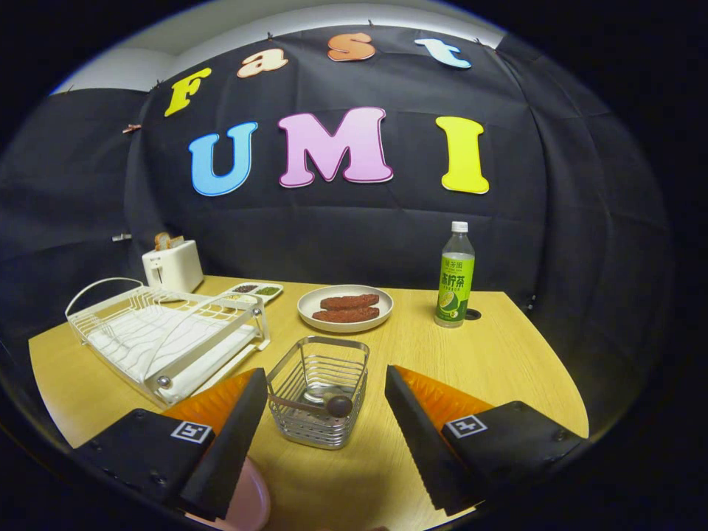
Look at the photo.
Of the two, pixel (231, 158) and pixel (396, 361), the one nearest the camera is pixel (396, 361).
The distance from the camera to pixel (507, 245) is 66.1 cm.
The range from the camera to pixel (244, 234) is 74.1 cm.
